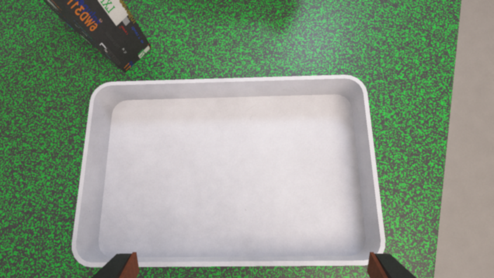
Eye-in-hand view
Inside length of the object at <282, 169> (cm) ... 18.3 cm
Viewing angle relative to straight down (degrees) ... 15°
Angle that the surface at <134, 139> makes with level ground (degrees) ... 0°
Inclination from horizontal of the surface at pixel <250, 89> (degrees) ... 90°
